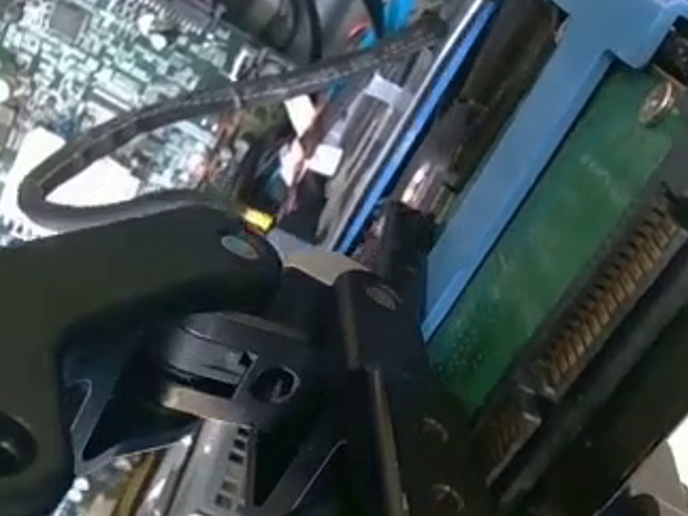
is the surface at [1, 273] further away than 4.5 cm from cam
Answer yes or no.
Yes.
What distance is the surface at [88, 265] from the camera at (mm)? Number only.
95
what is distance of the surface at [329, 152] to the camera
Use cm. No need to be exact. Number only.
27
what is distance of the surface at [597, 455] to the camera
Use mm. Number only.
102
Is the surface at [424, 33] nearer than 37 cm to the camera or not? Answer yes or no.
Yes.
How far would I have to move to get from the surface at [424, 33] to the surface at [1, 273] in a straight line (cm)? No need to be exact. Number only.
14
